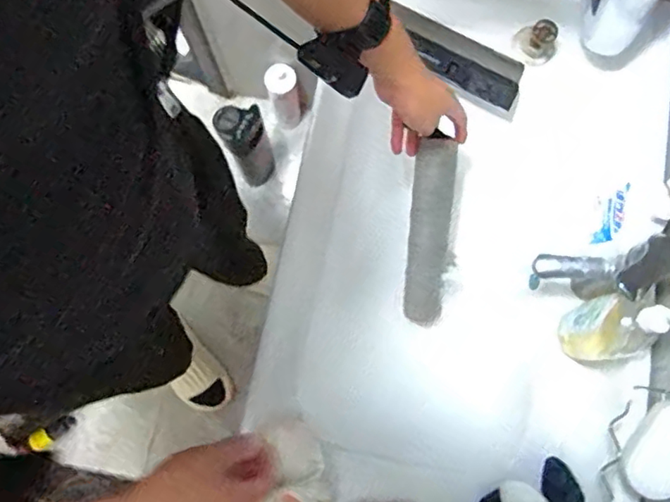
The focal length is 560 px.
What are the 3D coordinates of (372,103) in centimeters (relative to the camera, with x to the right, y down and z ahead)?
(5.5, -21.8, 81.5)

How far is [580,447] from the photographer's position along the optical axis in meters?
0.684

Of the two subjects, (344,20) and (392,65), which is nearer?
(344,20)

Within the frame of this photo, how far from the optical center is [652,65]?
75.5 centimetres

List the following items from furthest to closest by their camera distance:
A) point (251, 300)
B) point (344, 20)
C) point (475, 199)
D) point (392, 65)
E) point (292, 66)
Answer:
point (251, 300) > point (292, 66) > point (475, 199) > point (392, 65) > point (344, 20)

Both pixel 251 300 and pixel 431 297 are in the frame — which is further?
pixel 251 300

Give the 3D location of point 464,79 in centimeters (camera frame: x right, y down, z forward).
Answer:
(18.2, -24.0, 77.4)

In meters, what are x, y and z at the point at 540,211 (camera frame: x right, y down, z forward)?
(0.313, -0.060, 0.836)

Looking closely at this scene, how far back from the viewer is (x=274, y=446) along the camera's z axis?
663 millimetres

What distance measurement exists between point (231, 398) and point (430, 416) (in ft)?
2.491

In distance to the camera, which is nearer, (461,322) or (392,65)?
(392,65)

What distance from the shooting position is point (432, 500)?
2.255 feet

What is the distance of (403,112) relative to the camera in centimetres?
65.2

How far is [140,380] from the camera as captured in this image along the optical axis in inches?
35.85

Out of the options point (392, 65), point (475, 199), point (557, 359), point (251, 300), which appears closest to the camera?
point (392, 65)

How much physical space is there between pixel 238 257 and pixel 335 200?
22.8 centimetres

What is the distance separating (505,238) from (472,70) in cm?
25.5

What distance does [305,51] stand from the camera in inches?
21.27

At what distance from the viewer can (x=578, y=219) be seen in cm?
80.7

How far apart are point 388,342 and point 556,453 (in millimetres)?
258

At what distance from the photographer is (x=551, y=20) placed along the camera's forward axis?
76.7 cm

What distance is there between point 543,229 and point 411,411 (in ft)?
1.091

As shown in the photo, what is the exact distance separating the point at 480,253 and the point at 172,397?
90.2cm
